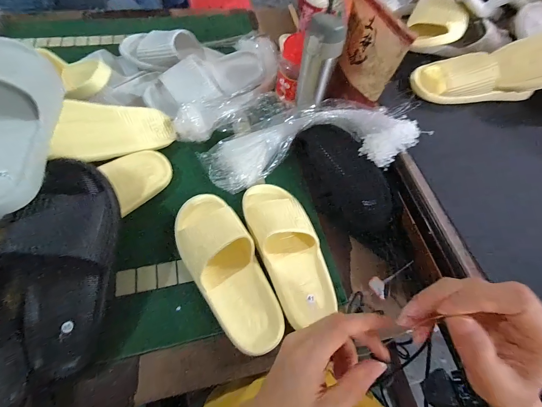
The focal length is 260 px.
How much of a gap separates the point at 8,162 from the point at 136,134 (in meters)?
0.19

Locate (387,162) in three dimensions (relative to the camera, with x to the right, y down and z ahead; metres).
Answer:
(0.202, -0.071, 0.445)

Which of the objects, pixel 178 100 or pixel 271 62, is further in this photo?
pixel 271 62

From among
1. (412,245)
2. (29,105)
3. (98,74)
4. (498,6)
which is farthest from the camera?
(498,6)

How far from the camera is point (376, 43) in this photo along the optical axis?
0.42m

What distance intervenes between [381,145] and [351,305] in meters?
0.27

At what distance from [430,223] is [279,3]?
2392 mm

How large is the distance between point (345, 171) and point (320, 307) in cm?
25.6

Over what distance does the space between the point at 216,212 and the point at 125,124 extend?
240mm

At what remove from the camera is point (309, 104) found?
0.52 m

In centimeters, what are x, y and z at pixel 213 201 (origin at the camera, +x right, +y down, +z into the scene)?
(-10.0, -0.3, 44.6)

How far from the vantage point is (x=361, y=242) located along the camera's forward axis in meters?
0.47

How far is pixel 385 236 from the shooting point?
1.510ft

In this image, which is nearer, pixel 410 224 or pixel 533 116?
pixel 410 224

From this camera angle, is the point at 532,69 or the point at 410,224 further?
the point at 532,69

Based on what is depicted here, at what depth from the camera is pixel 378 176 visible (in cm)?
47.7

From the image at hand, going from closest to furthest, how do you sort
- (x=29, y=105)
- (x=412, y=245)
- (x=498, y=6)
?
(x=29, y=105)
(x=412, y=245)
(x=498, y=6)

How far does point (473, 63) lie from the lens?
486mm

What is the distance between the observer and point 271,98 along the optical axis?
54.1 centimetres

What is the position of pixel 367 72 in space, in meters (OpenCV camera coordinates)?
(0.168, -0.228, 0.448)

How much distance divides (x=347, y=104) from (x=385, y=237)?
0.857ft

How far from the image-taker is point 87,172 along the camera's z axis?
1.207ft

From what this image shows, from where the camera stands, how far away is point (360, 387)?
0.20 meters
